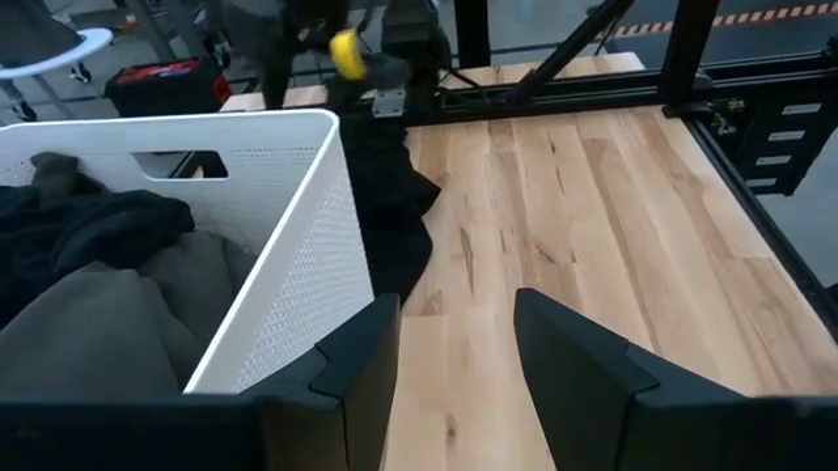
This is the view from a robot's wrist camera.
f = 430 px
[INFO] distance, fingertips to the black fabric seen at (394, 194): 38.2 centimeters.
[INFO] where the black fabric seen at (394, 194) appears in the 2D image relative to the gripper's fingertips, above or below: Above.
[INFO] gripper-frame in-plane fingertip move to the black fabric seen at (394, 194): Left 4.3 centimeters / down 6.1 centimeters.
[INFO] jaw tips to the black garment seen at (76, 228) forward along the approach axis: 14.7 centimeters.
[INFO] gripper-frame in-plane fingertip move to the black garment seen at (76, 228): Left 22.3 centimeters / down 2.6 centimeters.
